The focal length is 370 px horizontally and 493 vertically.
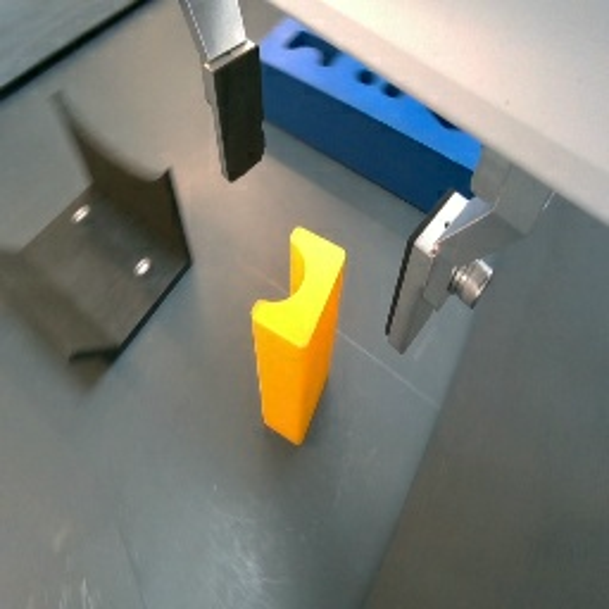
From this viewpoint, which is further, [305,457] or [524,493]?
[305,457]

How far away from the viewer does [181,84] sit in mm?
415

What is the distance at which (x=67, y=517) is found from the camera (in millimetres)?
224

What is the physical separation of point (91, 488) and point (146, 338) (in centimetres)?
8.3

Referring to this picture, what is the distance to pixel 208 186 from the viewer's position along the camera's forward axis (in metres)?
0.347

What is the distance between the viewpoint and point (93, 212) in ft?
1.049

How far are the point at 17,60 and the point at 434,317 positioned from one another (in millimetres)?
474

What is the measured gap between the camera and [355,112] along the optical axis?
322 mm

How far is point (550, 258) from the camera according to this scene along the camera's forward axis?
266 mm

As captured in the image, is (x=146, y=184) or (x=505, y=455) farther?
(x=146, y=184)

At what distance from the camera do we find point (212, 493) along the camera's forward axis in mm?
232

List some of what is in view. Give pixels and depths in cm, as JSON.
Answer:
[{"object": "small bright yellow-orange arch block", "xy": [298, 336], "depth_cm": 16.5}, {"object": "dark tabletop", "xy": [143, 503], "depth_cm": 22.9}, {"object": "big blue board", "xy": [367, 127], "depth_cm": 32.3}]

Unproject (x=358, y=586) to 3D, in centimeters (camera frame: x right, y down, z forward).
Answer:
(3.5, 12.2, 21.2)

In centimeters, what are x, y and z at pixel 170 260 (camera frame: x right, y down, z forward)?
(-10.3, -2.7, 30.0)

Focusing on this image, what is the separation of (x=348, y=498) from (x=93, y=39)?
1.605 ft

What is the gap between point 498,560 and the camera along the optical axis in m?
0.171

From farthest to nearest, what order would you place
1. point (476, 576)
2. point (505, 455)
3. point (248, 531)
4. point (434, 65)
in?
point (248, 531) > point (505, 455) > point (476, 576) > point (434, 65)

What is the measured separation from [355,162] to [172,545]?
27.9 centimetres
